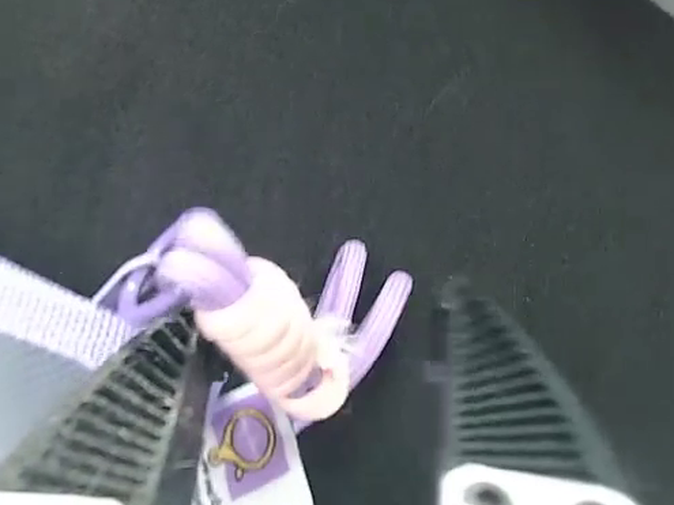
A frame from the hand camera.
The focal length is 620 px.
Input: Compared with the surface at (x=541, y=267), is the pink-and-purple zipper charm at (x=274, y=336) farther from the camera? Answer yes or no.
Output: No
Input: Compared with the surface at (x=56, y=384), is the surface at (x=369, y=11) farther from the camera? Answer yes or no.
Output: Yes
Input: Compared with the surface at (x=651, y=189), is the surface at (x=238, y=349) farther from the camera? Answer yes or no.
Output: No
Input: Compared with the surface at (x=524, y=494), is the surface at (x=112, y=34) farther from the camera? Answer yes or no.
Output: Yes
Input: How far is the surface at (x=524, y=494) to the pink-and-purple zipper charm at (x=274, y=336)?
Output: Approximately 51 mm
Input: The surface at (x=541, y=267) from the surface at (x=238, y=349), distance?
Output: Approximately 132 mm
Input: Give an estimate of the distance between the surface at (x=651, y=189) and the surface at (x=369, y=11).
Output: Approximately 126 mm
